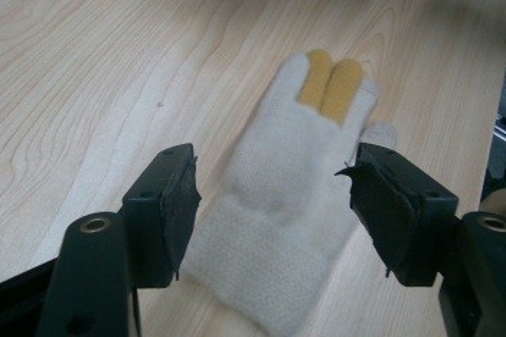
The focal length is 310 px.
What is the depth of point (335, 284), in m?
0.190
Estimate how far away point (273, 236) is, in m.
0.176
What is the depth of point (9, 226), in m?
0.171
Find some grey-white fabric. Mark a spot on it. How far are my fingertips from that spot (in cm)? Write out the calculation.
Where the fingertips would meet: at (267, 159), depth ≈ 10.8 cm
Grey-white fabric: at (277, 225), depth ≈ 17.9 cm
Forward = object depth - fingertip depth = 17.9 - 10.8 = 7.1 cm
Right of the fingertips ≈ 0.9 cm
Down from the fingertips ≈ 3.5 cm
Straight-line distance = √(forward² + right² + down²) = √(7.1² + 0.9² + 3.5²) = 8.0 cm
